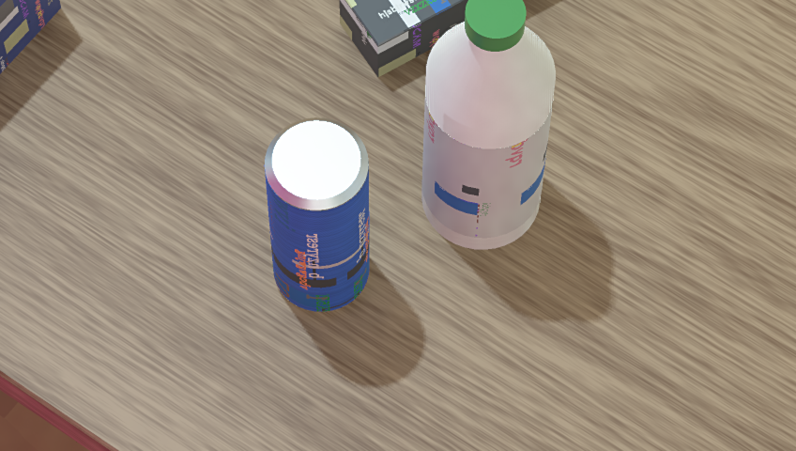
| the bottle at column 486, row 126 → the can at column 318, row 213 length | 0.10 m |
| depth reading for the bottle at column 486, row 126 | 1.31 m |
| the can at column 318, row 213 depth estimate | 1.31 m |
